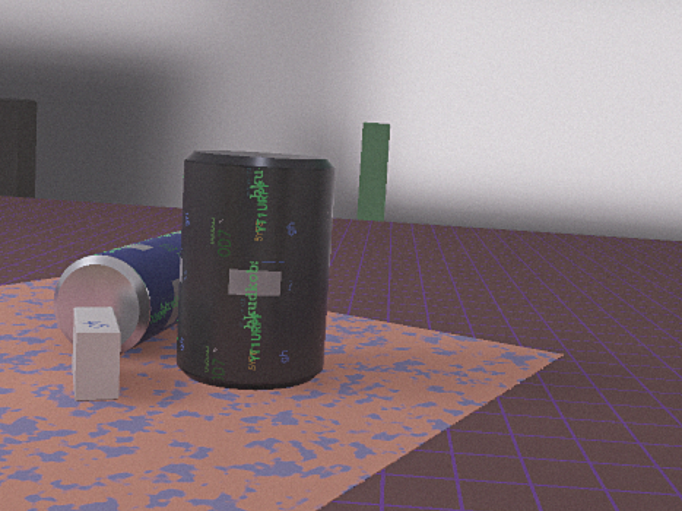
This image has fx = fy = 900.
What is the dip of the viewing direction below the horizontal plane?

8 deg

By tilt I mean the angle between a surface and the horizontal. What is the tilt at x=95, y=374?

90 deg

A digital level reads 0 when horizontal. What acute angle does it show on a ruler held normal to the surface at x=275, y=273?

0 deg

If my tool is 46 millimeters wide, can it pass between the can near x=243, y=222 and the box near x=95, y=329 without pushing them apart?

no

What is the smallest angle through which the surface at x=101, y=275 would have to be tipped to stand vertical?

0 deg

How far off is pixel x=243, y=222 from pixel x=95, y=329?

80 millimeters

